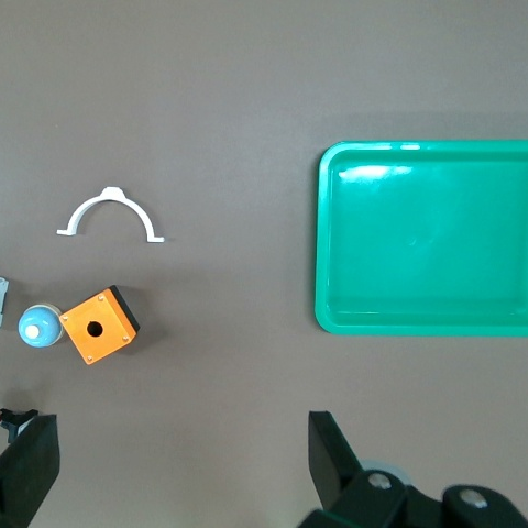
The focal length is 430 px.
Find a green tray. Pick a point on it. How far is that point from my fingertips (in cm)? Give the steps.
Where the fingertips would meet: pixel (183, 420), depth ≈ 16.4 cm
Green tray: pixel (440, 233), depth ≈ 59.2 cm
Ahead = object depth - fingertip depth = 59.2 - 16.4 = 42.8 cm
Right of the fingertips ≈ 33.1 cm
Down from the fingertips ≈ -10.4 cm
Total distance = √(ahead² + right² + down²) = √(42.8² + 33.1² + (-10.4)²) = 55.1 cm
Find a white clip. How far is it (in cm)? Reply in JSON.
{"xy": [112, 193], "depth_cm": 59.5}
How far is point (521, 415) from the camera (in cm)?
62.2
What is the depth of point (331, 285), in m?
0.610
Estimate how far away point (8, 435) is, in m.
0.665
